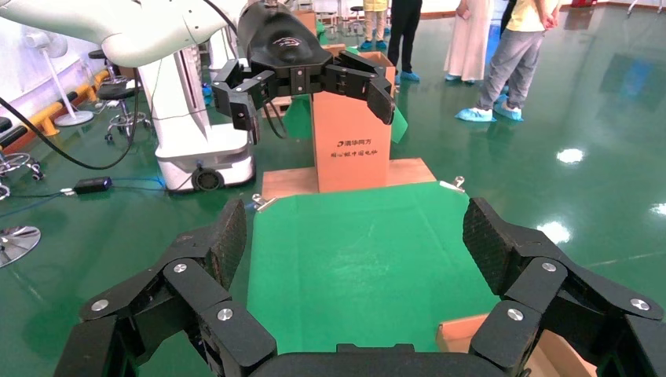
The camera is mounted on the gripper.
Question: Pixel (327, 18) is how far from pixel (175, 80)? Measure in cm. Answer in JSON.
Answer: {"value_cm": 426}

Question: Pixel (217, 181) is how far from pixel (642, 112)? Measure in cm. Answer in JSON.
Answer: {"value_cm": 372}

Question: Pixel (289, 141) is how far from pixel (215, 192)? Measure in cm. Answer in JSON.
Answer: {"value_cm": 75}

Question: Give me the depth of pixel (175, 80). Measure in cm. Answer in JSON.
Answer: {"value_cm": 190}

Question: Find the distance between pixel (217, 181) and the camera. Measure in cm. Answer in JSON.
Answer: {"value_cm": 225}

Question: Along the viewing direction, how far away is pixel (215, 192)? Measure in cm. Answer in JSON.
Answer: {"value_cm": 231}

